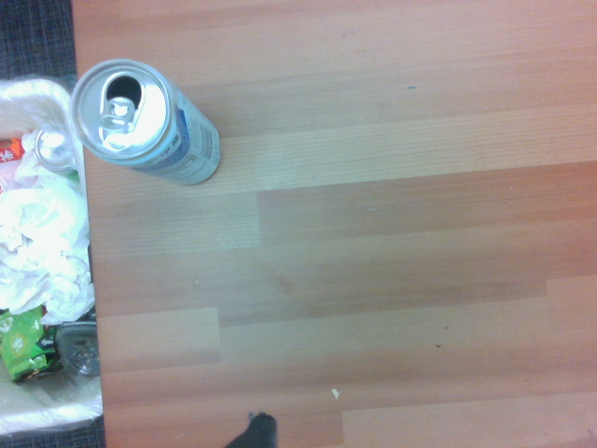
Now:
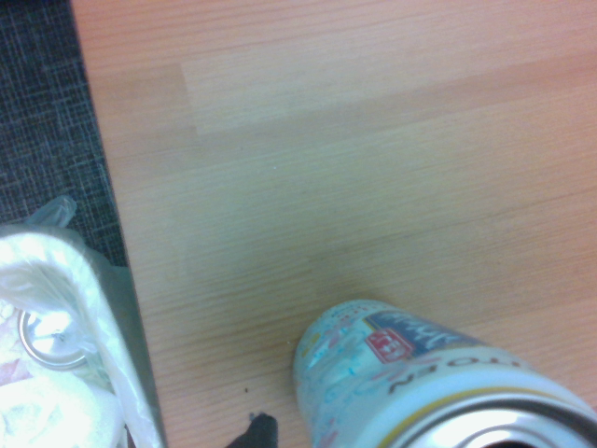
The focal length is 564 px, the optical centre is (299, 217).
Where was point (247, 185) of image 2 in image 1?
[142, 48]
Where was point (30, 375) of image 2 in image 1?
[42, 187]
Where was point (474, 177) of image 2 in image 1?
[263, 60]
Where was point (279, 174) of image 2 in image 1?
[160, 44]
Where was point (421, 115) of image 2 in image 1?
[240, 23]
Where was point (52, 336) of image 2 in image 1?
[52, 149]
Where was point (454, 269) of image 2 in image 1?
[245, 107]
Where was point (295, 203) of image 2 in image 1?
[166, 61]
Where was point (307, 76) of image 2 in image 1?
out of view
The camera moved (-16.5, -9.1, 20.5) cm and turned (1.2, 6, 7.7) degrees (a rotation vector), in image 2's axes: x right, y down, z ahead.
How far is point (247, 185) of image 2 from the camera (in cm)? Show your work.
In image 1: (142, 48)
Lens distortion: small
Without the rotation = (142, 48) rotated by (-1.2, -6, -7.7) degrees = (56, 82)
Shift in x = 56 - 247 = -191 px
Pixels from centre = 56 - 299 = -243 px
Depth = (focal length · move right - pixels from centre · move ahead) / shift = (564 · (-16.5) - (-243) · 20.5) / (-191) = (-9306 - (-4981.5)) / (-191) = -4324.5 / (-191) = 22.6 cm
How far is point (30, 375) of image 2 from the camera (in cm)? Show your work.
In image 1: (42, 187)
Lens distortion: small
Without the rotation = (42, 187) rotated by (-1.2, -6, -7.7) degrees = (-34, 238)
Shift in y = 238 - 375 = -137 px
Pixels from centre = 238 - 217 = 21 px
Depth = (focal length · move down - pixels from centre · move ahead) / shift = (564 · (-9.1) - 21 · 20.5) / (-137) = (-5132.4 - 430.5) / (-137) = -5562.9 / (-137) = 40.6 cm
